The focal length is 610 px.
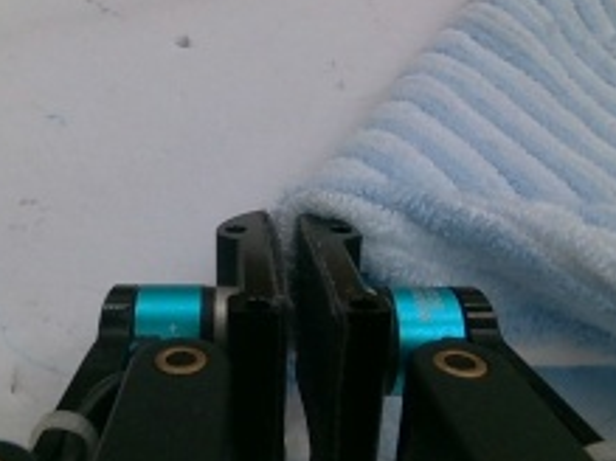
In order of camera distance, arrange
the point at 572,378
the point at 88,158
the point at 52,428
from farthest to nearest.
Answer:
the point at 88,158 → the point at 572,378 → the point at 52,428

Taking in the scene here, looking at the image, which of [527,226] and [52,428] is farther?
[527,226]

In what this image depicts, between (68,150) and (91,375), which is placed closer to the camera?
(91,375)

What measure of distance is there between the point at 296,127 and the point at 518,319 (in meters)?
0.094

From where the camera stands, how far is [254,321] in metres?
0.079

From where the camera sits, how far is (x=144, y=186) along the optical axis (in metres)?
0.175

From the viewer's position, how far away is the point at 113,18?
22.5 centimetres

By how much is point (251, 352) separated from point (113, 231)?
0.320 feet

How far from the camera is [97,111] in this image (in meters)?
0.192

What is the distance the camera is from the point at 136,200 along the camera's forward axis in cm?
17.2

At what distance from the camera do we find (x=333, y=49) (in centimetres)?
23.2

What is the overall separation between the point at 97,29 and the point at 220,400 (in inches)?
7.61

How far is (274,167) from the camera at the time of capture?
189 millimetres

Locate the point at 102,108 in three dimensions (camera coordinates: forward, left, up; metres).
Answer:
(0.193, 0.068, 0.040)

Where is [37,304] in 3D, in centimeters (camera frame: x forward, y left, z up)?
(14.6, 6.8, -1.9)

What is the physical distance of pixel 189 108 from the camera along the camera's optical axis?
0.200 metres

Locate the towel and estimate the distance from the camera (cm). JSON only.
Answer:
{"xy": [586, 195], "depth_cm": 19.6}

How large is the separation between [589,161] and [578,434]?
0.154 metres
